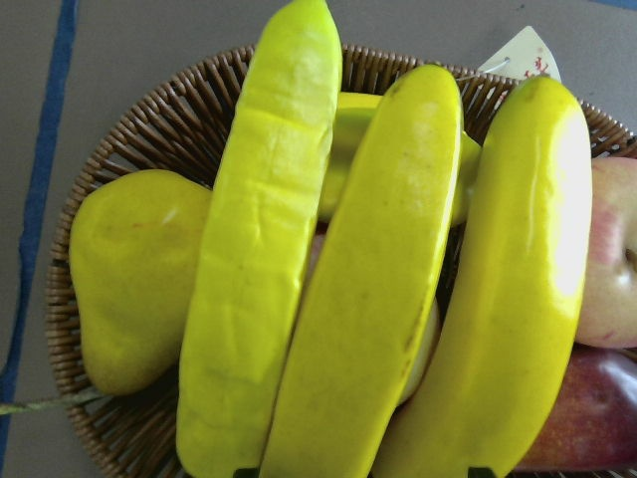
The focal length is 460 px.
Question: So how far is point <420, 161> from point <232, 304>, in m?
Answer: 0.072

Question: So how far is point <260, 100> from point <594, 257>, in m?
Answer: 0.140

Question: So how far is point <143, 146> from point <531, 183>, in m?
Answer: 0.161

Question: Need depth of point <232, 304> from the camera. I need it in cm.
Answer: 13.6

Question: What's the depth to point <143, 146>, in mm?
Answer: 206

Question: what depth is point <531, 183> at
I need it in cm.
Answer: 15.7

